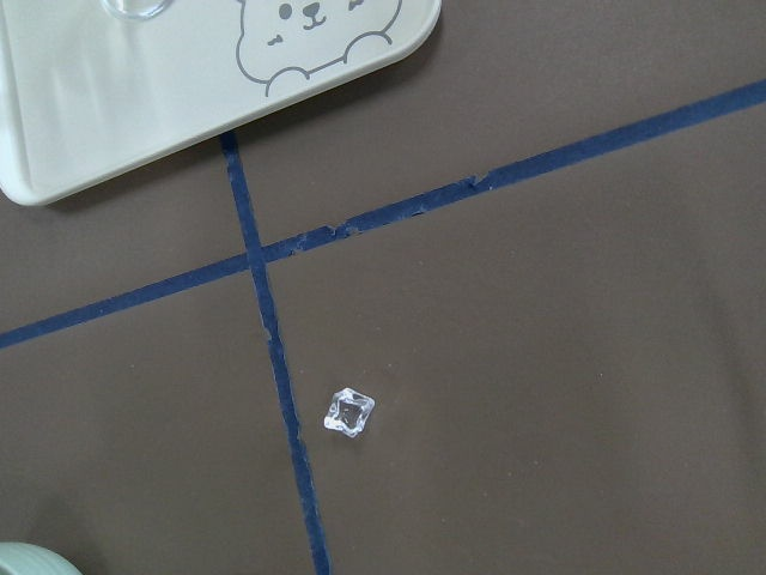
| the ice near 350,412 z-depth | 0.30 m |
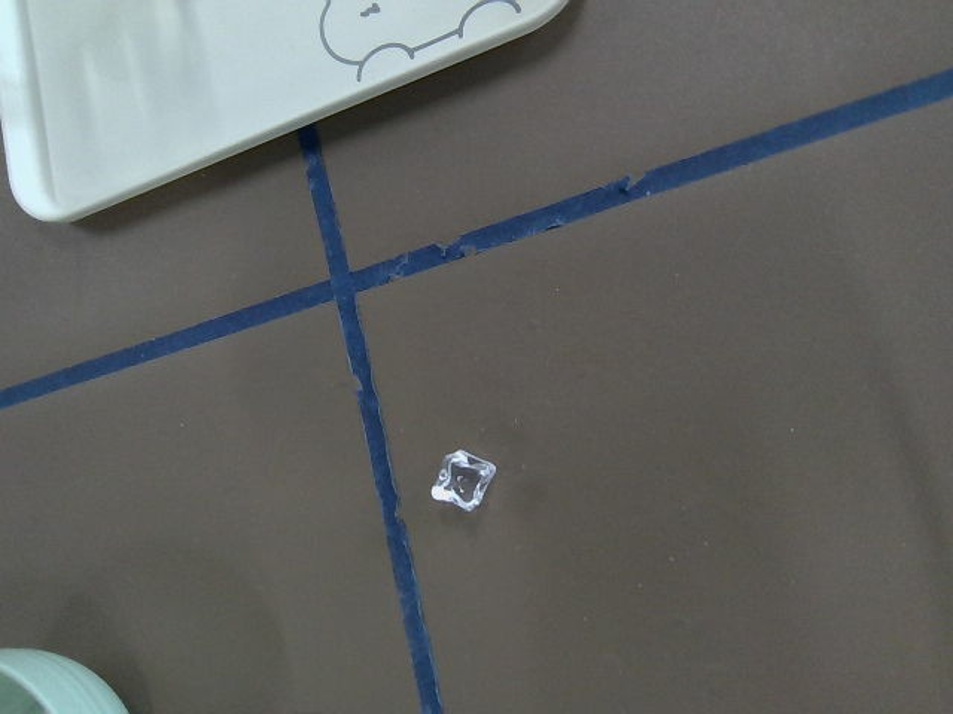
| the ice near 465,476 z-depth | 0.29 m |
